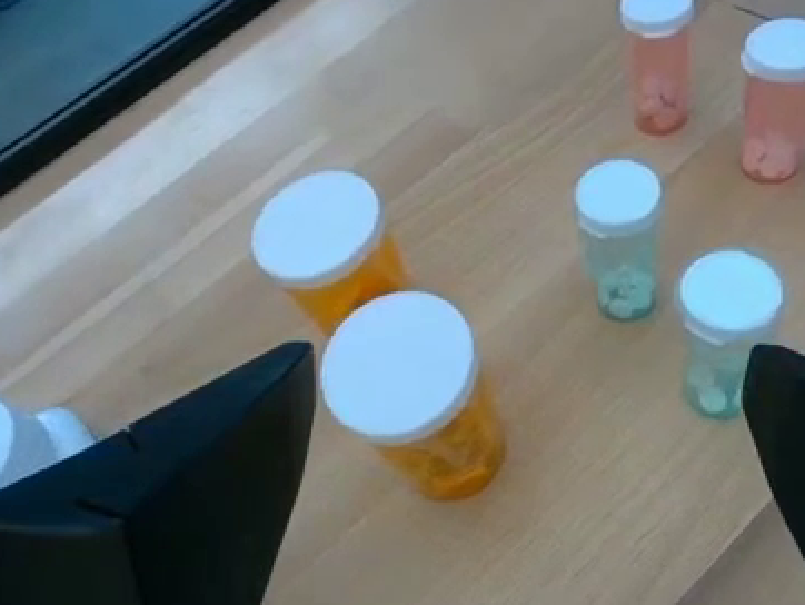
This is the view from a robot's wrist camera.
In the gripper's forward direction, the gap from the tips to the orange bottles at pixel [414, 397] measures 7.2 centimeters.
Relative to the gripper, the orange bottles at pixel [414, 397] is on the left.
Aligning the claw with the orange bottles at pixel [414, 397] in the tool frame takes 2.3 centimeters left and 4.4 centimeters down.
